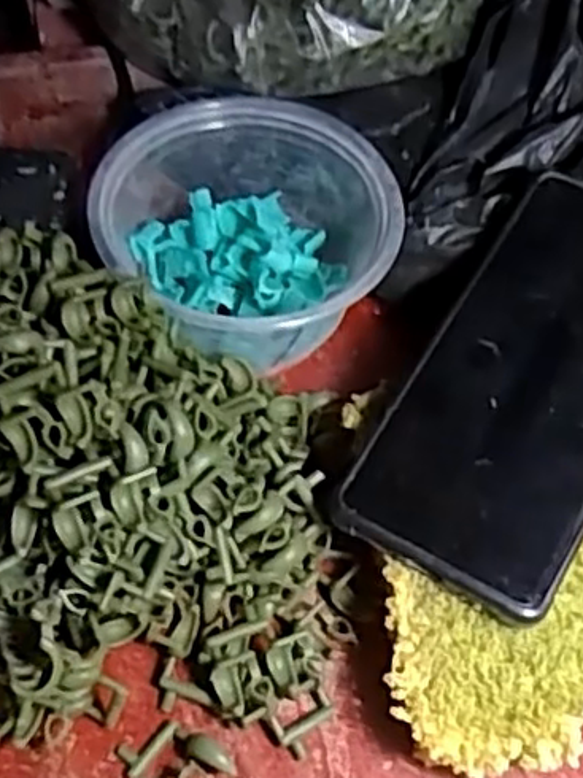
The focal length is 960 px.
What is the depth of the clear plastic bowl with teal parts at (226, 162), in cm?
38.2
